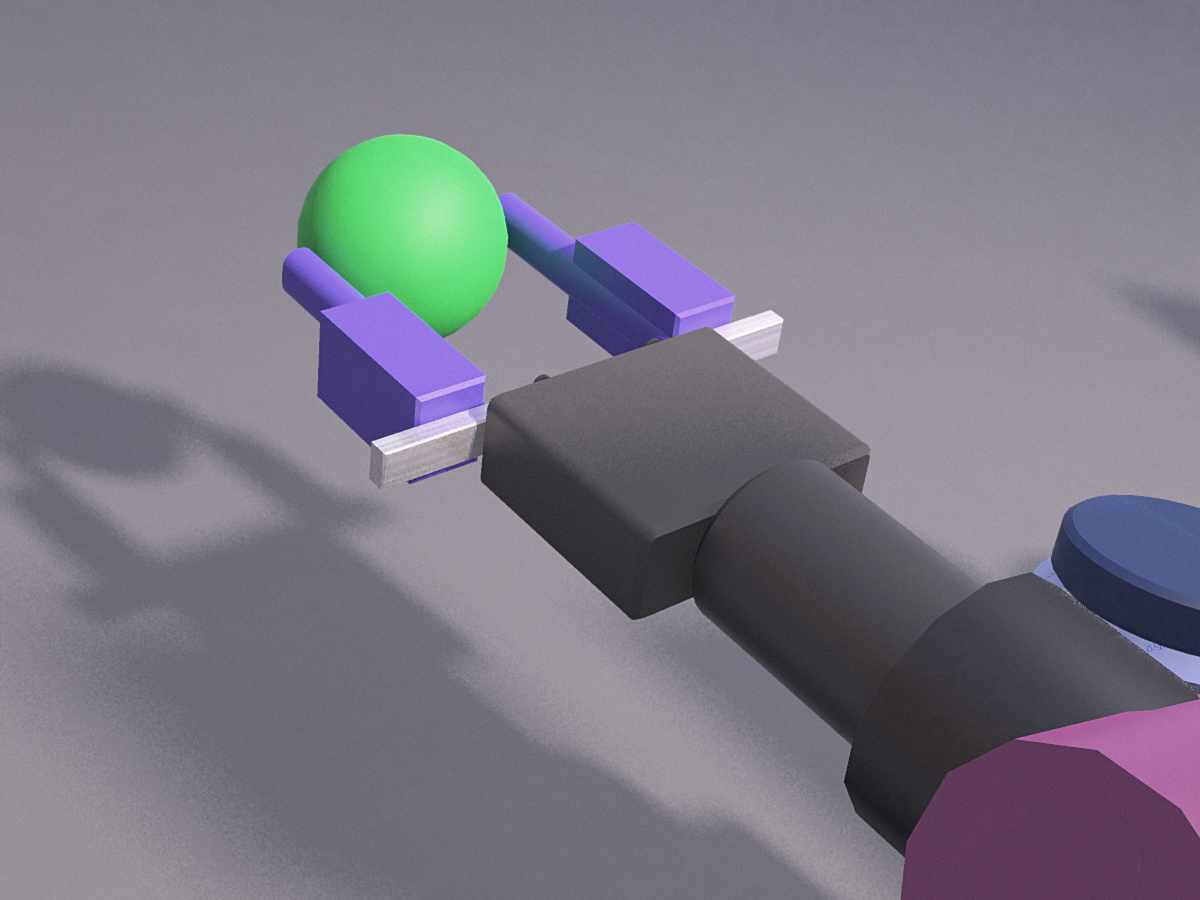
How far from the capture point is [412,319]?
0.504 meters

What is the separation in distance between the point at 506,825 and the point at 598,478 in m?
0.121

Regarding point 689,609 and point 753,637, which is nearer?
point 753,637

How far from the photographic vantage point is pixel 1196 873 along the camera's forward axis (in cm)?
33.8

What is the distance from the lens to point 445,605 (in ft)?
2.104

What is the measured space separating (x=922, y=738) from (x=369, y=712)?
0.706ft

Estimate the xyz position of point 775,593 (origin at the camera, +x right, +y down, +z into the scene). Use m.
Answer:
(0.037, 0.030, 0.438)

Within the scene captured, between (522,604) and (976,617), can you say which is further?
(522,604)

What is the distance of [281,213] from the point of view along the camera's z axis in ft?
3.203

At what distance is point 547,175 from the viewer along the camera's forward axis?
44.81 inches

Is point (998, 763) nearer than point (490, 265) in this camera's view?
Yes

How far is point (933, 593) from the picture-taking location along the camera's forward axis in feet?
1.391

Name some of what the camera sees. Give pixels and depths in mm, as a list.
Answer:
- ball [409,227]: 531 mm

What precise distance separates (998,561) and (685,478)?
33.0 centimetres

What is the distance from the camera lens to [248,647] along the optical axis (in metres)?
0.592

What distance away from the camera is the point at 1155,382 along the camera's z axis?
3.321 ft

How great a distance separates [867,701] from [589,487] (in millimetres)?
80

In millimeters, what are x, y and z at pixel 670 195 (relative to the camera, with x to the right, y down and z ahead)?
(39, -142, 1152)
